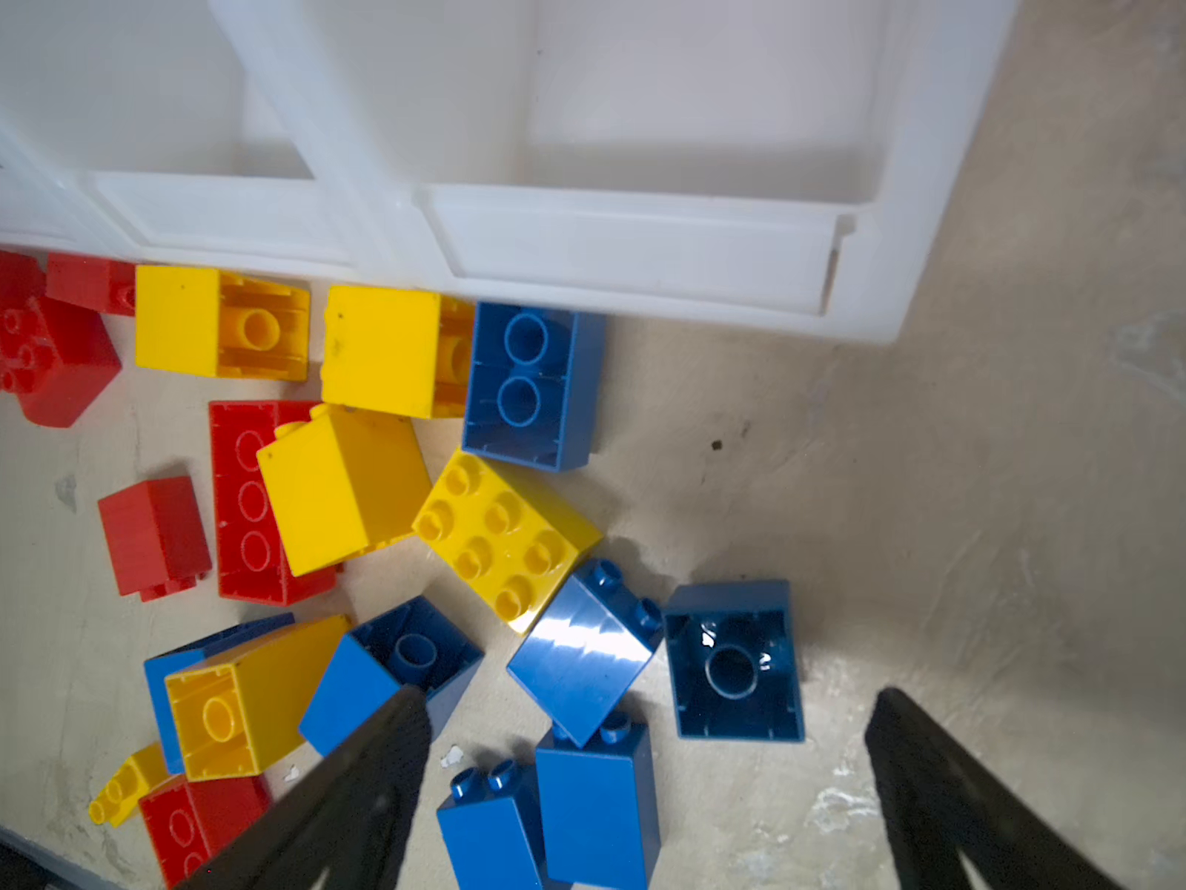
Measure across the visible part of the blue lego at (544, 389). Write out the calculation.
True span ~ 3.7 cm
Opposite edges: (469, 381), (596, 395)
Span in the image = sqrt((596 - 469)**2 + (395 - 381)**2) = 128 px
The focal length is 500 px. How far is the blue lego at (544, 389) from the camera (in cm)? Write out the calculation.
Depth = focal length * true span / span in the image = 500 * 3.7 / 128 = 14.5 cm
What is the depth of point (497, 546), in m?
0.147
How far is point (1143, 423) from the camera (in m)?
0.118
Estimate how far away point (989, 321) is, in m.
0.126
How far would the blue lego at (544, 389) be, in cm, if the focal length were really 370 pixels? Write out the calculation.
Depth = focal length * true span / span in the image = 370 * 3.7 / 128 = 10.7 cm
